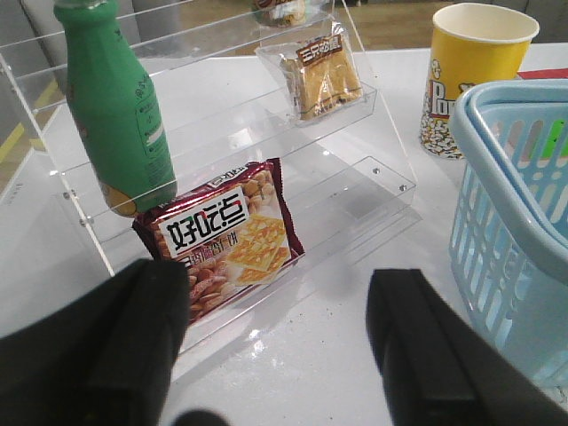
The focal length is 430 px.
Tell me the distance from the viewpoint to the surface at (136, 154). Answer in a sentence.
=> The surface at (136, 154) is at a depth of 35.4 centimeters.
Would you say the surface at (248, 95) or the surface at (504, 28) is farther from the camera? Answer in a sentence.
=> Measured from the camera, the farther of the surface at (248, 95) and the surface at (504, 28) is the surface at (248, 95).
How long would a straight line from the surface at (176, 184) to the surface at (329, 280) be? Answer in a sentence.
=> The actual distance between the surface at (176, 184) and the surface at (329, 280) is close to 19.0 centimeters.
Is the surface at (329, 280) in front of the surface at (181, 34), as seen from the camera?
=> nope
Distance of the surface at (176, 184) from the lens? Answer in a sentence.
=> The range from the camera to the surface at (176, 184) is 39.0 centimeters.
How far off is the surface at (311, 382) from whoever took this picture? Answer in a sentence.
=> Relative to the camera, the surface at (311, 382) sits at a depth of 37.9 centimeters.
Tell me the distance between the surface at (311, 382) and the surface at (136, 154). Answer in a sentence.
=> The direct distance between the surface at (311, 382) and the surface at (136, 154) works out to 24.4 centimeters.
